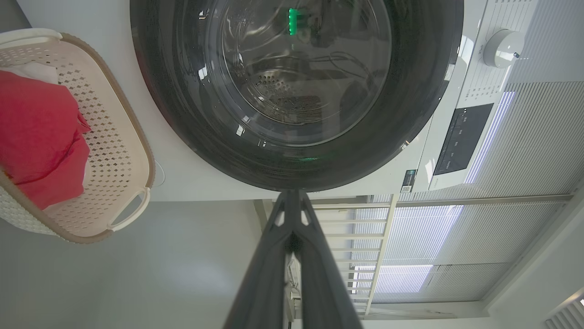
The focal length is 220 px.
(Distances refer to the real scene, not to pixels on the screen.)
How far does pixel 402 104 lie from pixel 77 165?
56.1cm

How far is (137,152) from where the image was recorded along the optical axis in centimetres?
47.3

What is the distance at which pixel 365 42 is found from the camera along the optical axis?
37.3cm

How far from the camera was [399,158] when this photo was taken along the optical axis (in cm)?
48.0

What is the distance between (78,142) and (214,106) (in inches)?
9.01

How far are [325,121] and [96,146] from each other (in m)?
0.491

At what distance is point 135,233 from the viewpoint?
609mm

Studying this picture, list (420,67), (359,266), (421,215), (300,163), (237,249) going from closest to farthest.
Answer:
(420,67), (300,163), (237,249), (421,215), (359,266)

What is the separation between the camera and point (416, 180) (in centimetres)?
51.4

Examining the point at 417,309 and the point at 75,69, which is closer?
the point at 75,69

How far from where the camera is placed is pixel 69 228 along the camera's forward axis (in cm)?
36.1

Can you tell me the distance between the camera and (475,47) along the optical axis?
34.8 cm

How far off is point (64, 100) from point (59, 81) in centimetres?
8.9

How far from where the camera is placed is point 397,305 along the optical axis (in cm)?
303.0

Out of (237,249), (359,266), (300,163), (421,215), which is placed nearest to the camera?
(300,163)

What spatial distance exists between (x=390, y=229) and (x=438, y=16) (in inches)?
77.25

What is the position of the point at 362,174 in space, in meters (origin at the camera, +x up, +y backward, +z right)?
(0.005, -0.449, 0.142)

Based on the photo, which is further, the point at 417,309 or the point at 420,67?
the point at 417,309

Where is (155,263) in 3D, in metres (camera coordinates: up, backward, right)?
(-0.267, -0.679, -0.426)

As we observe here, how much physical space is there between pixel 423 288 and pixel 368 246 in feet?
3.714

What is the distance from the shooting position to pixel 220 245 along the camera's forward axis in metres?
1.130

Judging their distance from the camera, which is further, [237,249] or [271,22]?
[237,249]

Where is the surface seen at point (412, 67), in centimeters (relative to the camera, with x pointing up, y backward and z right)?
(17.4, -34.4, 18.9)
